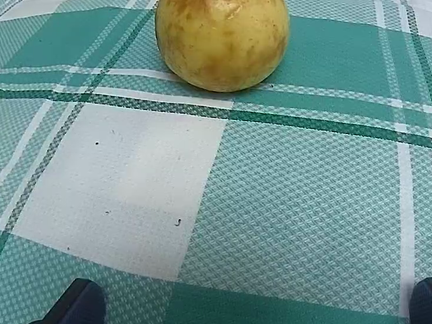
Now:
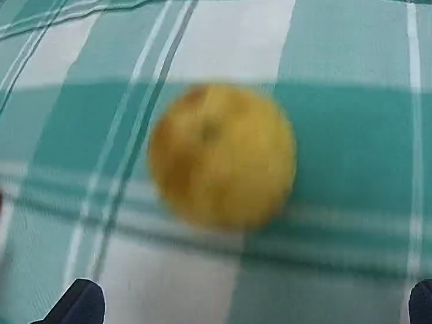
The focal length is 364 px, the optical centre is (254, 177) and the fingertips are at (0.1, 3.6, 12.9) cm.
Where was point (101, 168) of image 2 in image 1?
[83, 62]
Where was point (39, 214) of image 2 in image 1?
[4, 99]
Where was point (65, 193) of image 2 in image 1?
[38, 81]
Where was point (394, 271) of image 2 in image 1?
[383, 133]
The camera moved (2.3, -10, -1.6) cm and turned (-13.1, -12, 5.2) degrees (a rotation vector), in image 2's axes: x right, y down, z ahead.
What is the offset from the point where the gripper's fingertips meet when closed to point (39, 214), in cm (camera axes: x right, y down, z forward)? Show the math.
Match in image 1: (4, 99)
Lens distortion: too large to triangulate
Depth: about 20.6 cm
Right of the camera: about -14.1 cm
Down from the camera: about 2.4 cm
Offset = (right, down, depth) - fingertips = (-14.1, 2.4, 20.6) - (0.1, 3.6, 12.9) = (-14.2, -1.2, 7.7) cm
Would closing now pinch that exact spot? no
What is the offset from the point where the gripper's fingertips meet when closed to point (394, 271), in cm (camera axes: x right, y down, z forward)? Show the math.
Match in image 1: (383, 133)
Lens distortion: significant, but it mostly cancels in the depth
With the camera's turn undone = (383, 133) rotated by (13.1, 12, -5.2) degrees = (480, 17)
Shift in y = 17 - 271 = -254 px
Pixels from centre = 17 - 177 = -160 px
Depth = (focal length * move down - pixels from centre * move ahead) / shift = (364 * (-10) - (-160) * (-1.6)) / (-254) = (-3640 - 256) / (-254) = -3896 / (-254) = 15.3 cm
Right of the camera: about 6.4 cm
Down from the camera: about 4.3 cm
Offset = (right, down, depth) - fingertips = (6.4, 4.3, 15.3) - (0.1, 3.6, 12.9) = (6.3, 0.7, 2.4) cm
Would closing now pinch that exact spot? no
